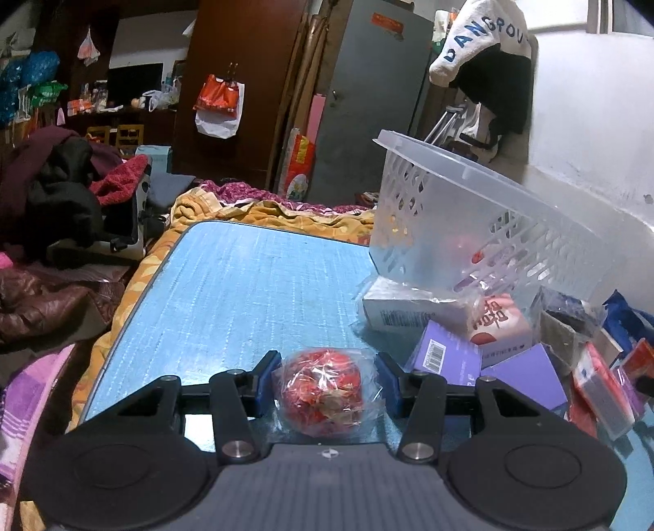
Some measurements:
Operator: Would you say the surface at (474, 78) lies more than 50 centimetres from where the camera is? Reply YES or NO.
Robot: YES
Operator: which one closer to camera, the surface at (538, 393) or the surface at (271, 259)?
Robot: the surface at (538, 393)
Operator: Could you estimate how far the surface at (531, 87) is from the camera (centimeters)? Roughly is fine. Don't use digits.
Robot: eighty-seven centimetres
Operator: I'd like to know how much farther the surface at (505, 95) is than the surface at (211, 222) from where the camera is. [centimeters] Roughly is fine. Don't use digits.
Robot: fifty-nine centimetres
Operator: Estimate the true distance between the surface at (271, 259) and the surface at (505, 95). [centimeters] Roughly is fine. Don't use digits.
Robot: one hundred twenty-five centimetres
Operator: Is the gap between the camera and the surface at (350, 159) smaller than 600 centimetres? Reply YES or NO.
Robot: YES
